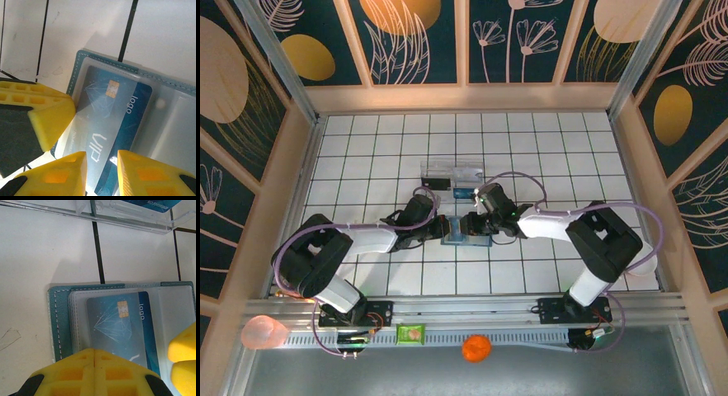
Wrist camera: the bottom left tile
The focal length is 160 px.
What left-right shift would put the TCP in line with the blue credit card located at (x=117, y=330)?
Taken left-right from the claw, the blue credit card located at (x=117, y=330) is located 1.7 centimetres right.
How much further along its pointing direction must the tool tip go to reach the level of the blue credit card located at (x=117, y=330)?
The blue credit card located at (x=117, y=330) lies ahead of the gripper tips, along the gripper axis, by 1.8 centimetres.
